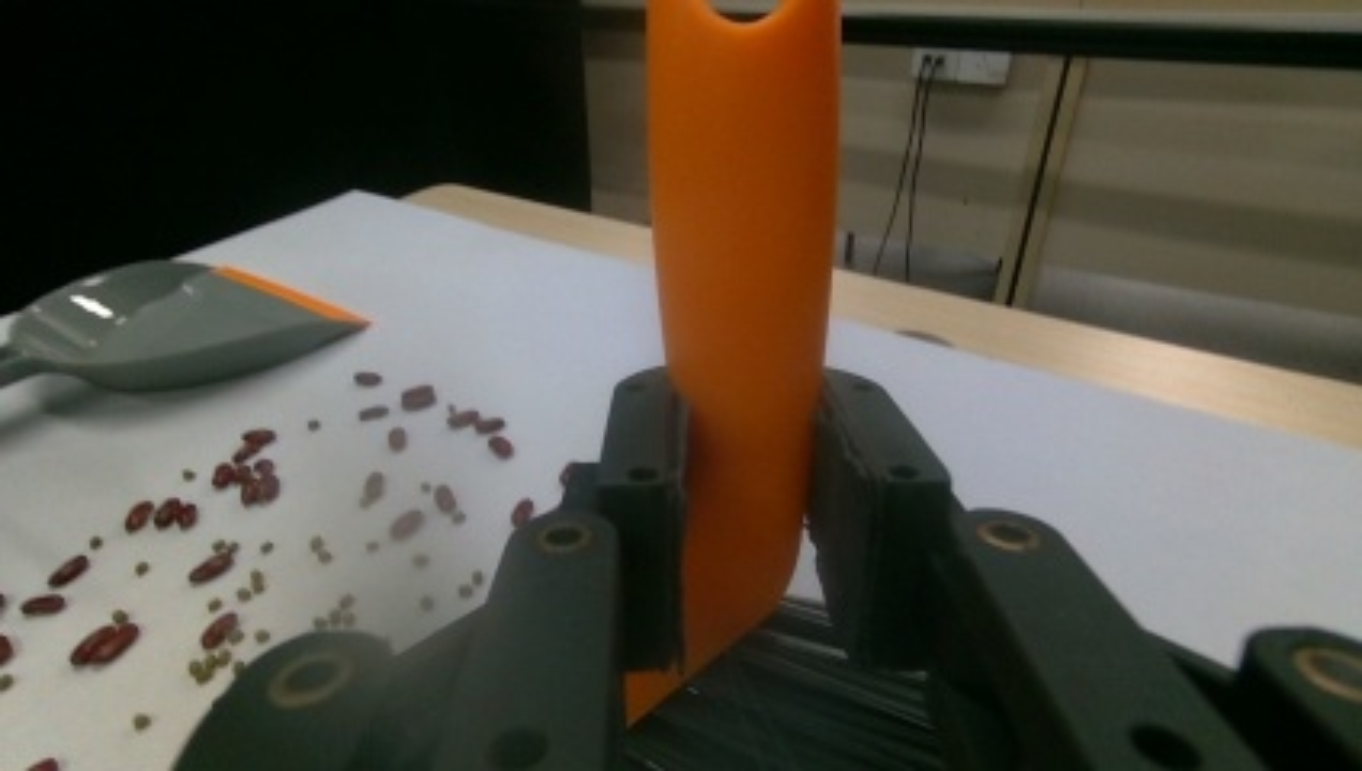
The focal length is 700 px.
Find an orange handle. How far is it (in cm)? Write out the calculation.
Location: (746, 242)
Endpoints: (666, 357), (820, 362)
Size in the image = √((820 − 666)² + (362 − 357)²) = 154 px
True size ≈ 1.9 cm
Distance = focal length × true size / size in the image = 700 × 1.9 / 154 = 8.6 cm
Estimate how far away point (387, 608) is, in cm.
26.4
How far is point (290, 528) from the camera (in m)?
0.302
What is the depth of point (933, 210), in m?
1.422
